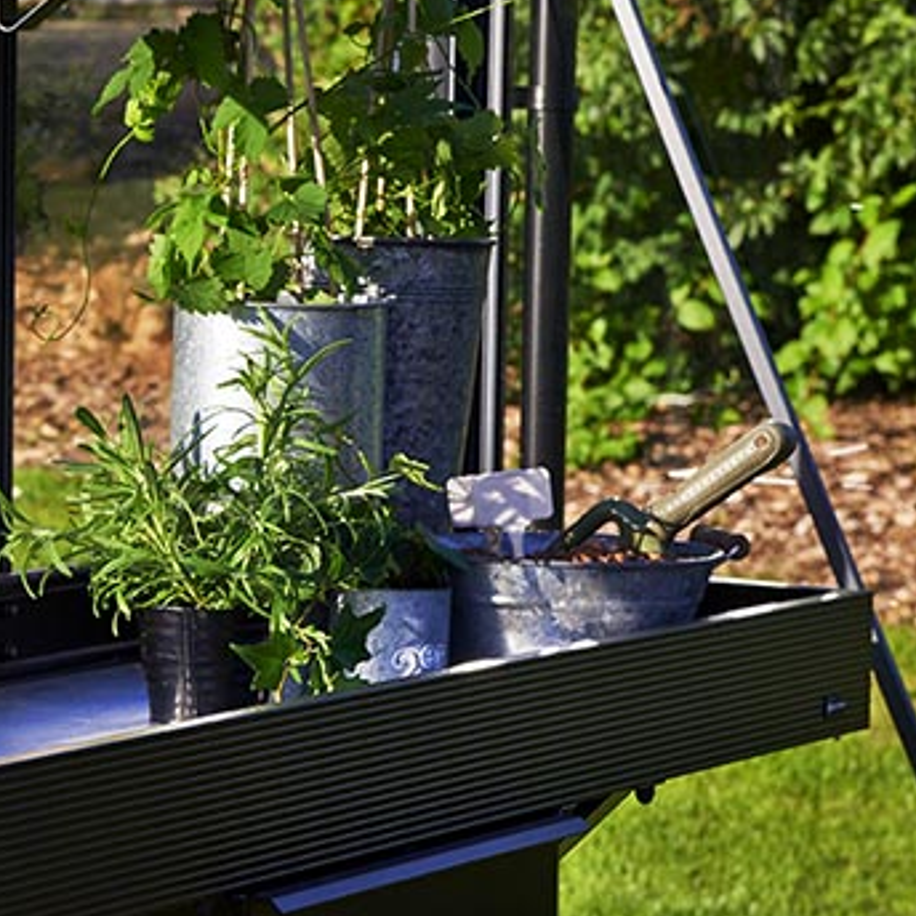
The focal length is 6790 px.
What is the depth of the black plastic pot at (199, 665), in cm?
419.4
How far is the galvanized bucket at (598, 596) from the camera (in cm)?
440.0
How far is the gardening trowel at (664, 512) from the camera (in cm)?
452.8
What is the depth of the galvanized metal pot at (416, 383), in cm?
459.3
